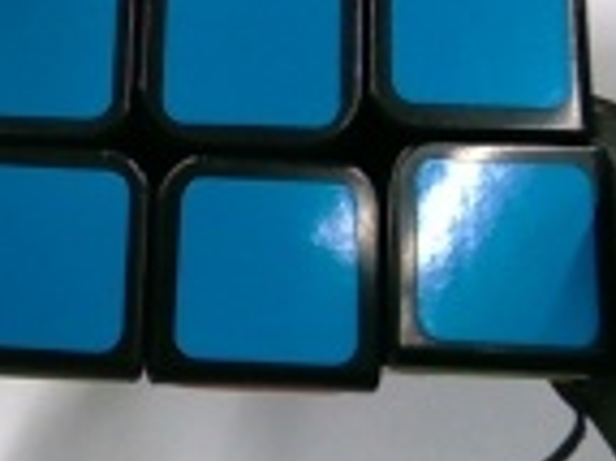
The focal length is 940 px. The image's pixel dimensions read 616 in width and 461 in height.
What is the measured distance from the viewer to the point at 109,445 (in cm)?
20.4

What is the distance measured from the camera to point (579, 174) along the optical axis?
88 millimetres

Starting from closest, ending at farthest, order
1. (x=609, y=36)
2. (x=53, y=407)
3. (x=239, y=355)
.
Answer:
(x=239, y=355)
(x=53, y=407)
(x=609, y=36)

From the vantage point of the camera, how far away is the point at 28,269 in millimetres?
82

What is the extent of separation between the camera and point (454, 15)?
0.088 m

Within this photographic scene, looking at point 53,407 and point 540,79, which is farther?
point 53,407

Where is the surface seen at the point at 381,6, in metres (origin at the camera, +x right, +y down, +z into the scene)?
(0.007, -0.021, 0.088)

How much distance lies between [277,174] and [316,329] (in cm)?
1.4

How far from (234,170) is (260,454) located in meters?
0.135

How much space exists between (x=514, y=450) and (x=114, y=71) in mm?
159

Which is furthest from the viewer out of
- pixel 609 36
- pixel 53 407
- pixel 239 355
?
pixel 609 36

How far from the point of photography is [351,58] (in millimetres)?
87

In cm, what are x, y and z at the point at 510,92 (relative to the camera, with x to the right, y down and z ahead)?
(1.8, -1.3, 8.8)

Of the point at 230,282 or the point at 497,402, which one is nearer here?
the point at 230,282

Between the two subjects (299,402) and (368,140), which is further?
(299,402)

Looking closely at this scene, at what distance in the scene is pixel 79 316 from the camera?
0.269ft

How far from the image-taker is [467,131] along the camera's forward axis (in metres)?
0.088

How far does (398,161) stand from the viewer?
86mm

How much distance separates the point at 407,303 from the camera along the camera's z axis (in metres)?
0.084

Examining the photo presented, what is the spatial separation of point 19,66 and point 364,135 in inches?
1.29

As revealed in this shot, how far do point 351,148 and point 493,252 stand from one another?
1.5 cm

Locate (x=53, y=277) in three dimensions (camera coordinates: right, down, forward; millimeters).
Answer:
(-23, 4, 82)
